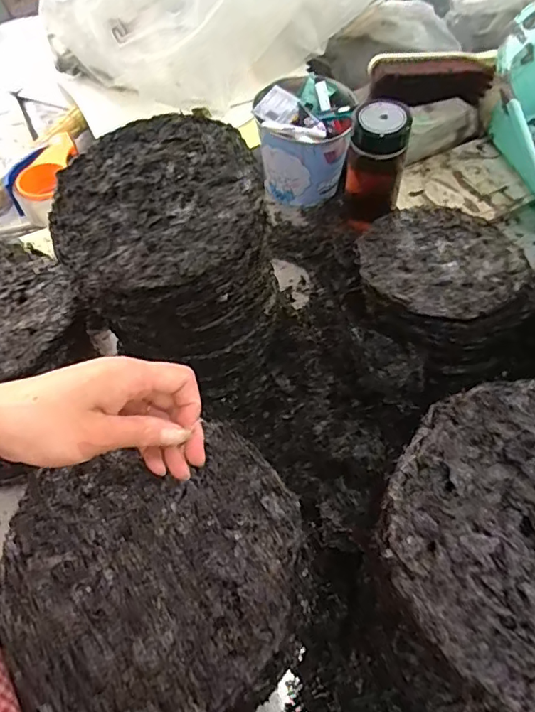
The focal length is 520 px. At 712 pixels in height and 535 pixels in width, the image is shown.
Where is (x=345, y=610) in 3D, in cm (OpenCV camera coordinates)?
(7.6, 24.7, 50.6)

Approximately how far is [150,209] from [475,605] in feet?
1.324

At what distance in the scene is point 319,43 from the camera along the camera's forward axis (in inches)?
36.54

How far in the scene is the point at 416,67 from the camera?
83.4 centimetres

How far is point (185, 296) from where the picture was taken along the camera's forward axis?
469 mm

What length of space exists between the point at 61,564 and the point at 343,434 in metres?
0.326

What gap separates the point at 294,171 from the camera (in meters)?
0.801

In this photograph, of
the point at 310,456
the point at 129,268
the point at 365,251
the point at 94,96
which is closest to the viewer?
the point at 129,268

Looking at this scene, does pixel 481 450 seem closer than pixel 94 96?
Yes

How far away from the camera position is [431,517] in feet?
1.025

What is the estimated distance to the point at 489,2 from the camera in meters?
0.931

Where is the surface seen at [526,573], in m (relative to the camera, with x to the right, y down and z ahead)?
(0.147, 0.124, 0.297)

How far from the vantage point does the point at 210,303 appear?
0.496 meters

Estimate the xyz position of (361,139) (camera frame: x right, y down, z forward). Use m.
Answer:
(0.125, -0.290, 0.699)

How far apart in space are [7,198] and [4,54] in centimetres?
48.2

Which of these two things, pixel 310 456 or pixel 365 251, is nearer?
pixel 310 456

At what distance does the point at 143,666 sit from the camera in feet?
1.051

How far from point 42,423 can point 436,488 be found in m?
0.236

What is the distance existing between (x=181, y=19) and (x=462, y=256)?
563 mm

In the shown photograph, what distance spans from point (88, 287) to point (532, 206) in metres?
0.707

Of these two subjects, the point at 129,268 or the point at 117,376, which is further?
the point at 129,268

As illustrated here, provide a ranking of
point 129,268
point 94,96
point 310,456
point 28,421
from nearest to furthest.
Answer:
point 28,421
point 129,268
point 310,456
point 94,96

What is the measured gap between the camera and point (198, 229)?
467 mm
